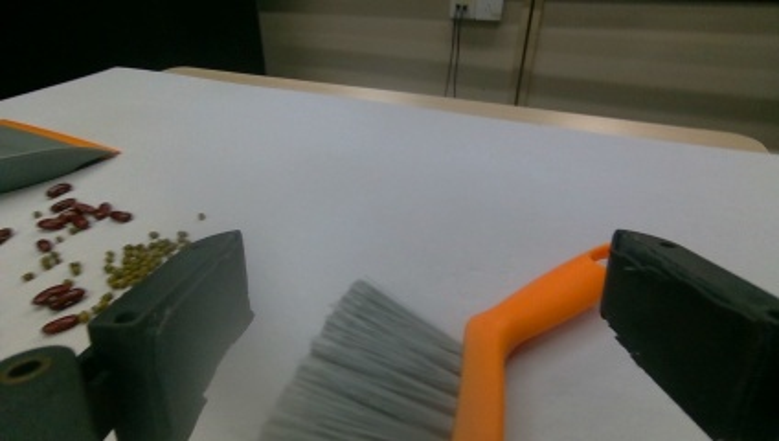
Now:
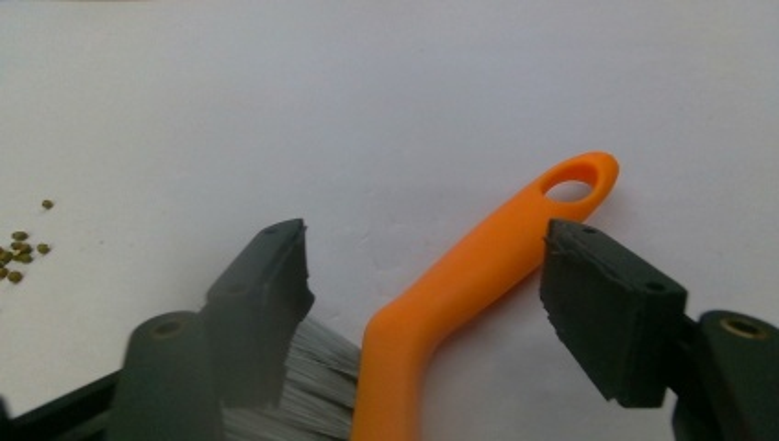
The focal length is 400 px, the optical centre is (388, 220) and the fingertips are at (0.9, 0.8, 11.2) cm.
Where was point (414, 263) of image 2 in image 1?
[492, 298]
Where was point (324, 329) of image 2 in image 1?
[428, 327]
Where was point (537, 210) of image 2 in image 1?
[589, 269]
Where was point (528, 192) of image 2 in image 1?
[581, 257]
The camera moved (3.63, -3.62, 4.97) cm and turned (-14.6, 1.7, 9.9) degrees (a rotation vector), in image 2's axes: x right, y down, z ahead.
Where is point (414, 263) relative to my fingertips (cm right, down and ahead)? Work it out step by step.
Same point in image 1: (492, 298)
Lens distortion: small
With the camera's turn undone = (492, 298) rotated by (14.6, -1.7, -9.9) degrees = (481, 178)
Disparity in y = 178 - 263 = -85 px
Pixels from centre = 178 - 220 = -42 px
Depth = (focal length * move down - pixels from centre * move ahead) / disparity = (400 * (-3.62) - (-42) * 4.97) / (-85) = (-1448 - (-208.74)) / (-85) = -1239.26 / (-85) = 14.6 cm
Right of the camera = (x - centre x) * depth / focal length = (414 - 388) * 14.6 / 400 = 0.9 cm
Down from the camera = (y - centre y) * depth / focal length = (263 - 220) * 14.6 / 400 = 1.6 cm
From the fingertips = (right, down, depth) - fingertips = (0.9, 1.6, 14.6) - (0.9, 0.8, 11.2) = (0.0, 0.8, 3.4) cm
Between the fingers? no
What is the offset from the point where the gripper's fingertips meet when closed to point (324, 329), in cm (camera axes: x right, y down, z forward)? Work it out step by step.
Same point in image 1: (428, 327)
Lens distortion: small
With the camera's turn undone = (428, 327) rotated by (14.6, -1.7, -9.9) degrees = (423, 216)
Disparity in y = 216 - 329 = -113 px
Pixels from centre = 216 - 220 = -4 px
Depth = (focal length * move down - pixels from centre * move ahead) / disparity = (400 * (-3.62) - (-4) * 4.97) / (-113) = (-1448 - (-19.88)) / (-113) = -1428.12 / (-113) = 12.6 cm
Right of the camera = (x - centre x) * depth / focal length = (324 - 388) * 12.6 / 400 = -2.0 cm
Down from the camera = (y - centre y) * depth / focal length = (329 - 220) * 12.6 / 400 = 3.4 cm
From the fingertips = (right, down, depth) - fingertips = (-2.0, 3.4, 12.6) - (0.9, 0.8, 11.2) = (-2.9, 2.6, 1.4) cm
Between the fingers? no
